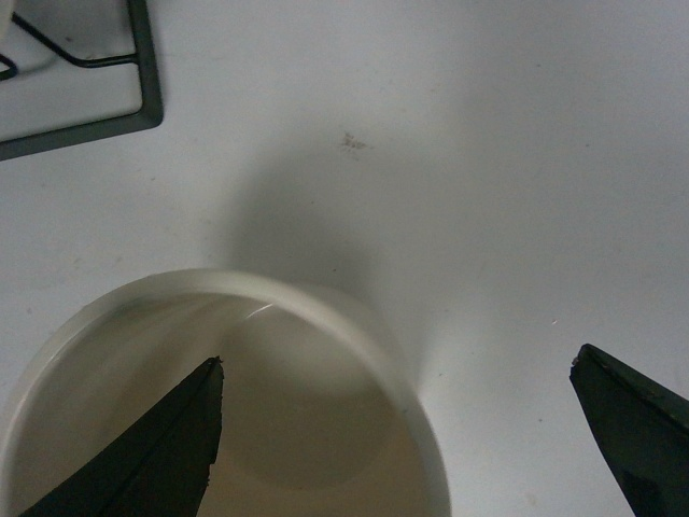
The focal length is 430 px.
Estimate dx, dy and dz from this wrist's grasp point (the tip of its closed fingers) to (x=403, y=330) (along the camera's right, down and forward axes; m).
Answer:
(0.015, 0.003, 0.068)

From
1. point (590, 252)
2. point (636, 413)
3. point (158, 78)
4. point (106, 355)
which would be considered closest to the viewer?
point (636, 413)

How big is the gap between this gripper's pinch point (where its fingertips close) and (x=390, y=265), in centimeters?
7.3

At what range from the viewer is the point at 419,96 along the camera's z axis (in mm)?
171

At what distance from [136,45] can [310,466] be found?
0.187 m

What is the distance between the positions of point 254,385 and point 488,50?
163 mm

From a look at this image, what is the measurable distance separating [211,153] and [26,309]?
0.355ft

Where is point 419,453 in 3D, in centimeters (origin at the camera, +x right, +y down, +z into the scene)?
(1.4, 3.6, 8.1)

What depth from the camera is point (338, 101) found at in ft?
0.573

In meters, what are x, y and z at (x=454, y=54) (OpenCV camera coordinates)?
(0.044, -0.083, 0.170)

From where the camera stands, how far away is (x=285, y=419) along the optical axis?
0.172 metres

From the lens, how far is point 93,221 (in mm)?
186

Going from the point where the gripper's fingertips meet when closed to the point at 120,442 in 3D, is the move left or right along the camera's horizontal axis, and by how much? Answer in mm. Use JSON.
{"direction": "left", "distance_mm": 46}

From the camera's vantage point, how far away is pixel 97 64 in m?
0.181

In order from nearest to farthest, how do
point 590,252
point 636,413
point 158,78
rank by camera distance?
point 636,413
point 590,252
point 158,78

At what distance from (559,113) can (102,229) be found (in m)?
0.194

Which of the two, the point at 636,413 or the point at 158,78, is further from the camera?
the point at 158,78

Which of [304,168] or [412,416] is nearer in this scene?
[412,416]

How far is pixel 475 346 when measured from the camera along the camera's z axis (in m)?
0.165

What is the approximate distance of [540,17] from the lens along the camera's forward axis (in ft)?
0.546

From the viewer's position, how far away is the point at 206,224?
0.179 metres

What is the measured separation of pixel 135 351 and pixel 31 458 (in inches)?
1.29

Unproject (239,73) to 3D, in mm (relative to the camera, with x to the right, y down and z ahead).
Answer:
(-45, -80, 180)

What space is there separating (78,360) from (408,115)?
0.140 m

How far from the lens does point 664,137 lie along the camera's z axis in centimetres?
16.0

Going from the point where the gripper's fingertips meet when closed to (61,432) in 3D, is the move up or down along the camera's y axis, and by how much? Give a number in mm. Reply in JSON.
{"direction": "down", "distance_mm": 17}

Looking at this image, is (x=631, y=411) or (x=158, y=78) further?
(x=158, y=78)
